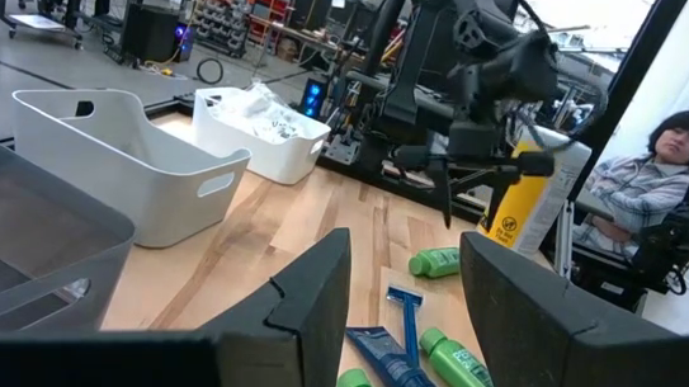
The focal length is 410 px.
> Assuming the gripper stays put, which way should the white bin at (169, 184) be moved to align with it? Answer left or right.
Right.
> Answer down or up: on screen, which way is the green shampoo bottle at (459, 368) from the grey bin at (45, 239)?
Down.
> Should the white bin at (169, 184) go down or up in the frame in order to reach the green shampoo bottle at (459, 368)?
Down.
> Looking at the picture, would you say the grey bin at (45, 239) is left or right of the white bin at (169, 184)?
Left.
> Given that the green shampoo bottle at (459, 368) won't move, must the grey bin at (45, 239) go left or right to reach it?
Right.
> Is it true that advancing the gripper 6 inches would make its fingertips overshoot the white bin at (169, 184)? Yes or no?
No.
